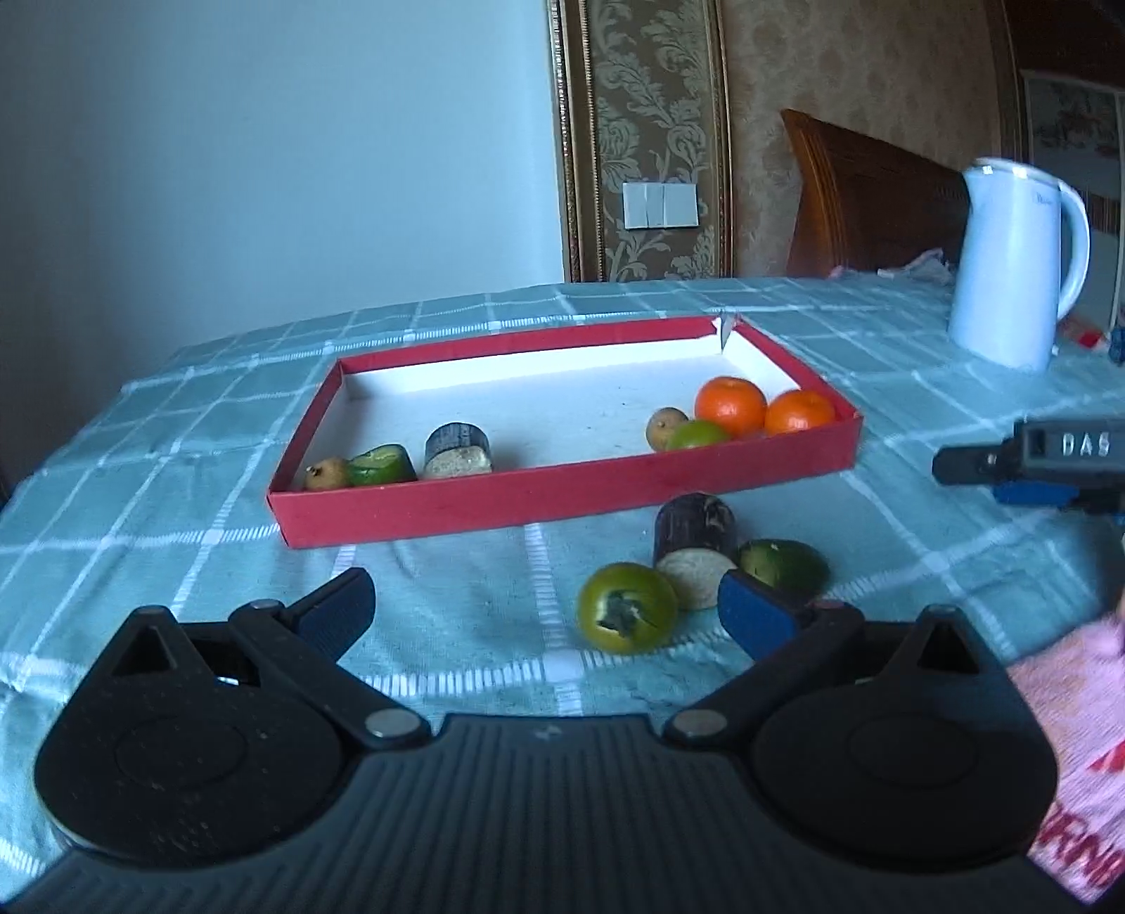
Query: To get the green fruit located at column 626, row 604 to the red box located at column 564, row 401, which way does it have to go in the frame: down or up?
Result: Up
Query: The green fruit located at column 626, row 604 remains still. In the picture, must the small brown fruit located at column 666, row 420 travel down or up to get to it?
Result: Down
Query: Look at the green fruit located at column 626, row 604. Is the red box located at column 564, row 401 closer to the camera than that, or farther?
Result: Farther
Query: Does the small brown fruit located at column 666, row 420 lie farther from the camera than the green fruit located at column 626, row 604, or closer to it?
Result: Farther
